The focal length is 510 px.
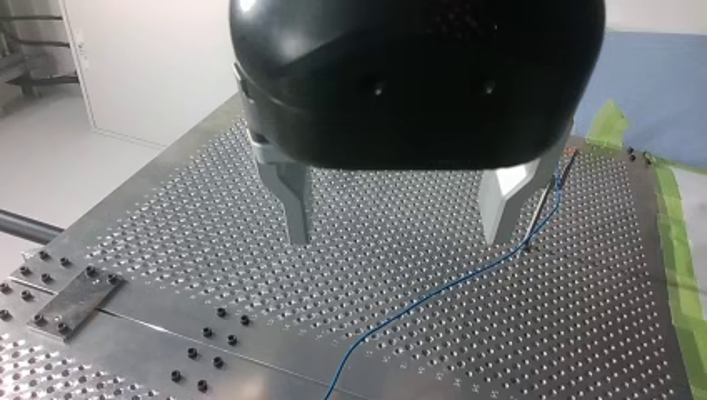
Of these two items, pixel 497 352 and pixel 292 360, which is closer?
pixel 292 360

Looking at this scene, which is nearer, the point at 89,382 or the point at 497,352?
the point at 89,382

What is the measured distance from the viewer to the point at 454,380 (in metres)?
0.55

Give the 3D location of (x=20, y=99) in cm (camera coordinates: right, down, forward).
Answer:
(-150.9, -52.1, 226.1)

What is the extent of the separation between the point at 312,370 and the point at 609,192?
0.62m

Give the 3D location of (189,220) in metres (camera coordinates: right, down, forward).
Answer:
(-0.238, 0.007, 0.711)

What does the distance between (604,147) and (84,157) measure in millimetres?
1818

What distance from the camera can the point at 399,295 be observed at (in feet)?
2.10

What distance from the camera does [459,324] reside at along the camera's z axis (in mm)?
614

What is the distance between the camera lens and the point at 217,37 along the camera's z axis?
1.65 metres

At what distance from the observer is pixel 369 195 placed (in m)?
0.80

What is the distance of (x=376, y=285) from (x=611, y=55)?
40.12 inches

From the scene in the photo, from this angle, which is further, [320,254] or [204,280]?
[320,254]

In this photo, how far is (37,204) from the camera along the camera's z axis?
1.74m

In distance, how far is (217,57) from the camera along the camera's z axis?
5.572 ft

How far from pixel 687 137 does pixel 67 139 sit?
211.2 cm

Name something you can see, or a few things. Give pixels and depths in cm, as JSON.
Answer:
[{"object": "thin post", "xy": [539, 210], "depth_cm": 70.0}]

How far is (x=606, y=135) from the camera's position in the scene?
1031mm
